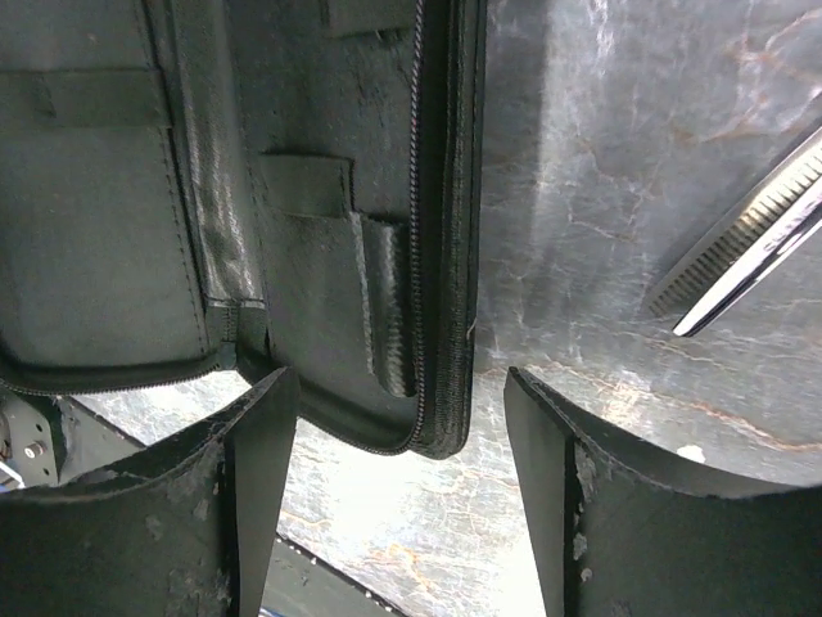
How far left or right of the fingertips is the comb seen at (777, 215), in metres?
0.091 m to the right.
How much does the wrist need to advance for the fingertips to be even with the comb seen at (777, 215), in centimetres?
I'd say 1.3 cm.
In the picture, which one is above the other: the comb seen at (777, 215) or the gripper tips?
The comb seen at (777, 215) appears above the gripper tips in the picture.
